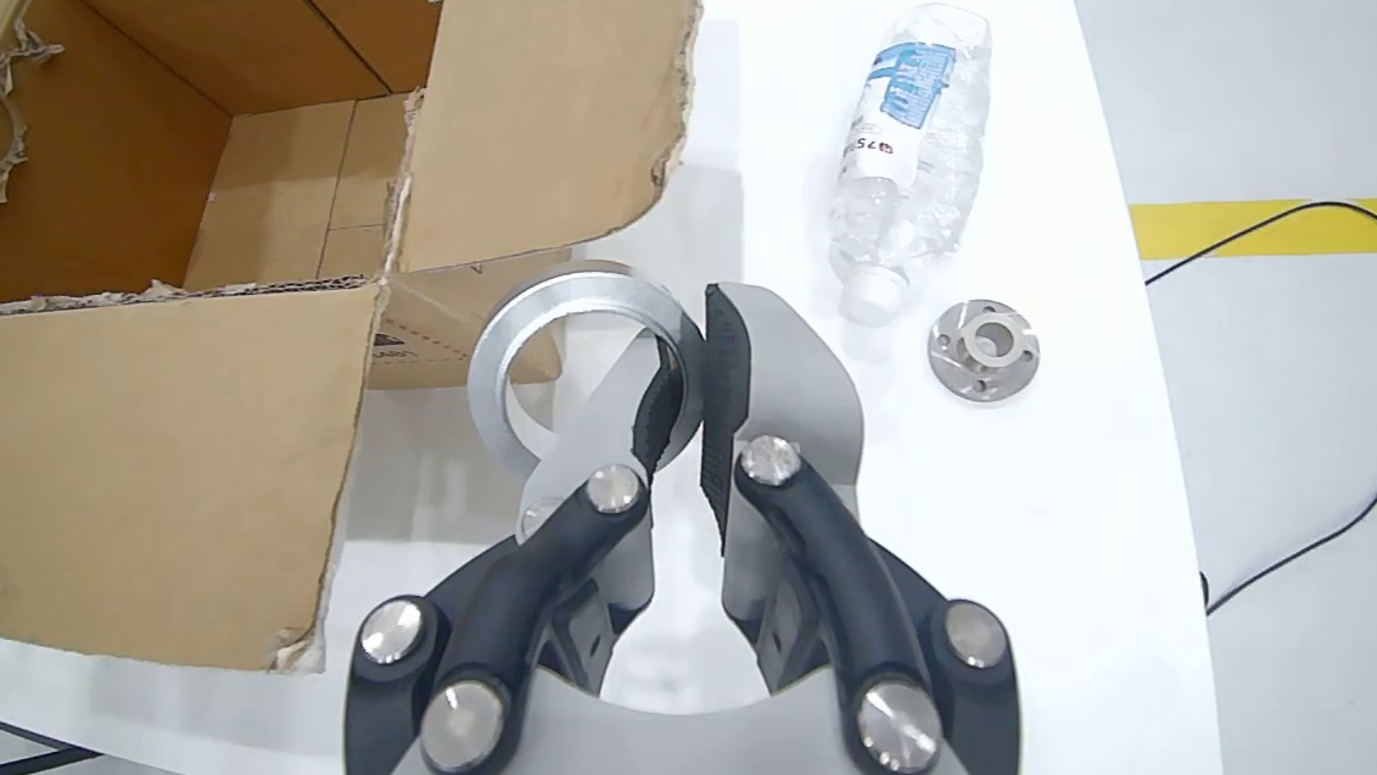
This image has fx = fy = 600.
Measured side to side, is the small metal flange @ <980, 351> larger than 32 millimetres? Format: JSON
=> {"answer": true}
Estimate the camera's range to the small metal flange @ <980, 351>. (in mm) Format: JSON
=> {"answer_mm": 309}
